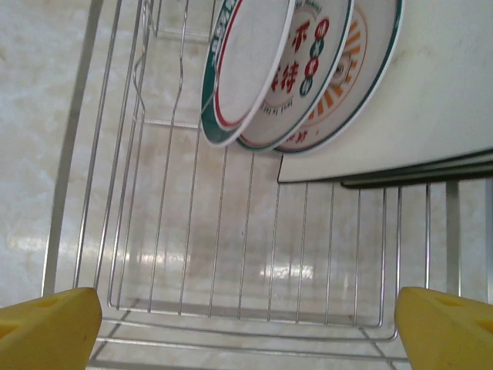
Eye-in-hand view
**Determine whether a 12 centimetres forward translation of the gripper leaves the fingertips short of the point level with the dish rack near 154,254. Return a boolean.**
True

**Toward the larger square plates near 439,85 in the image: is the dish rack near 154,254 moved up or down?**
Up

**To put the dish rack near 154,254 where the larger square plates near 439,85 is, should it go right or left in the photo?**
Right

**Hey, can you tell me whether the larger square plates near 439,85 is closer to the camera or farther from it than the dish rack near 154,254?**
Closer

